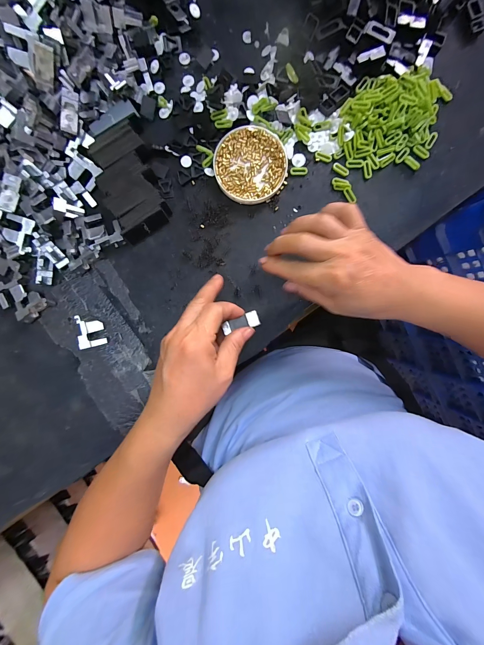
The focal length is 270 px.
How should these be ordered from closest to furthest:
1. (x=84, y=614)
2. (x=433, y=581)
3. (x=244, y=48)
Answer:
(x=433, y=581), (x=84, y=614), (x=244, y=48)

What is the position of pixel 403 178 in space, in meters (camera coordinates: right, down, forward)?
(0.178, -0.159, 0.299)

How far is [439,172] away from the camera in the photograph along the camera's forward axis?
0.299 metres

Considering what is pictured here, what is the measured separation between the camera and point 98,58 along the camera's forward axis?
27.0 cm

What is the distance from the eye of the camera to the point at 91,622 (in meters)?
0.197

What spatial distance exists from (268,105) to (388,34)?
0.132 m

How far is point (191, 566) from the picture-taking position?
18.7cm

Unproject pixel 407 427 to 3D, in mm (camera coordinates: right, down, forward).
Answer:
(138, 88, 226)

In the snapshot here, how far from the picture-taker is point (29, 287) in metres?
0.297

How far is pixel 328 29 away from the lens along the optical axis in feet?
0.888

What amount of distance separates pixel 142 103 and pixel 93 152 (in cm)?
7.3

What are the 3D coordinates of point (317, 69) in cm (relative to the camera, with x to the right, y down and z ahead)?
(7.7, -25.8, 27.7)

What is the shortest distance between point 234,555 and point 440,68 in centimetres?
49.9

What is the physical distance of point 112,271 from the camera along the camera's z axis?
29.9 cm

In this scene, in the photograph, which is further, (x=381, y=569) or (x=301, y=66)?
(x=301, y=66)

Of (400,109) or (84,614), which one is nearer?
(84,614)

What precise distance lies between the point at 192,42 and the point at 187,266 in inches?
9.54

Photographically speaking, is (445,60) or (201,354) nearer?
(201,354)

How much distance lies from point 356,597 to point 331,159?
0.363m

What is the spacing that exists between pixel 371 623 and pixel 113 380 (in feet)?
0.905

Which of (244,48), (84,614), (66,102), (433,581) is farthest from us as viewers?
(244,48)

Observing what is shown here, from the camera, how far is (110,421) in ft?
0.991

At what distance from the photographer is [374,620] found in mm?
130
